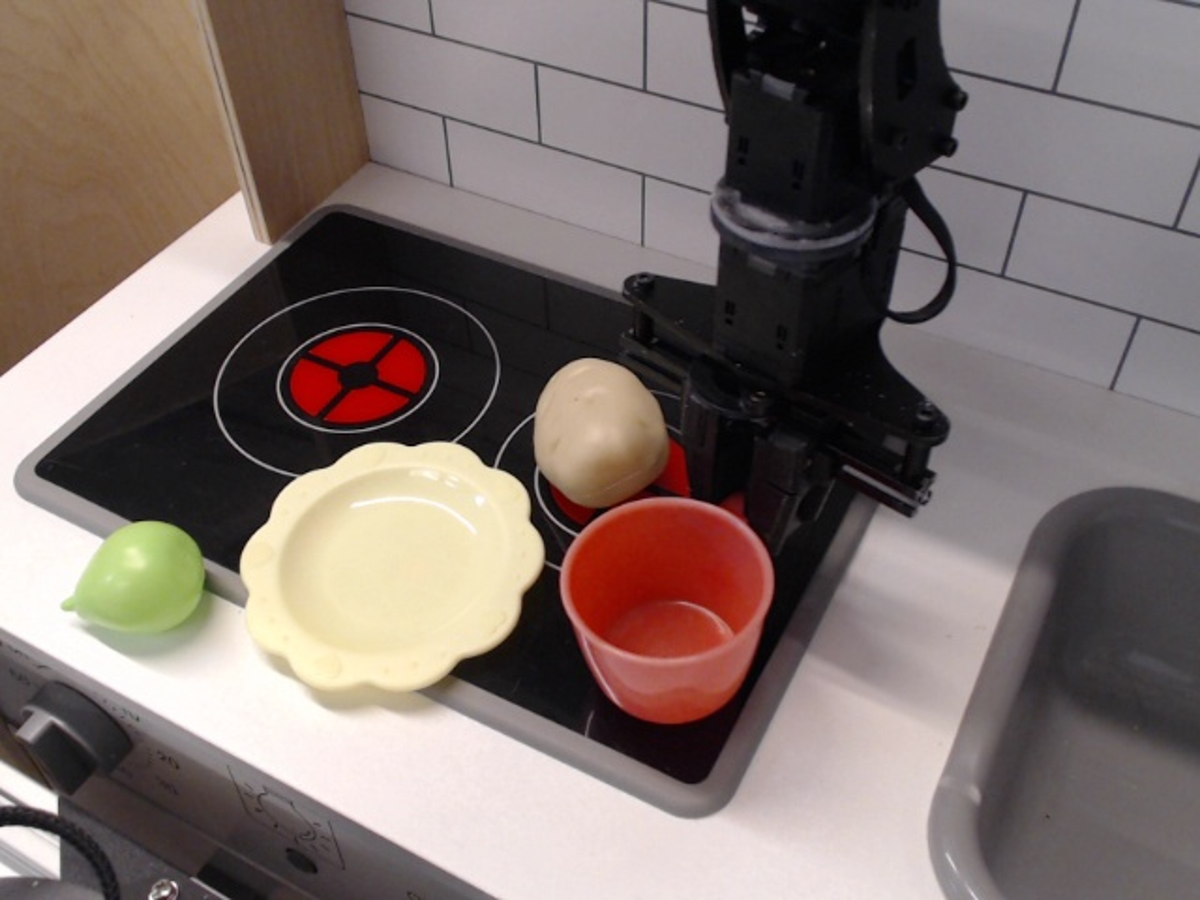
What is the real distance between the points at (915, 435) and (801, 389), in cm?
3.2
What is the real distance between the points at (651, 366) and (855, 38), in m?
0.128
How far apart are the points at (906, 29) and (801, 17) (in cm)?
3.1
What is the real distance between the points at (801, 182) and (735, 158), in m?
0.019
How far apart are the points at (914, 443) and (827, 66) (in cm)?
9.3
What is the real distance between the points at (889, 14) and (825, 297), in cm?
7.5
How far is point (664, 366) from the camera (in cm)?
33.6
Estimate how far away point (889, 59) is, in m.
0.233
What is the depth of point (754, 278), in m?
0.284
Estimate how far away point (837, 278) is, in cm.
28.3
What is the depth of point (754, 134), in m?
0.261
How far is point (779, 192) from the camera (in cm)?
26.5
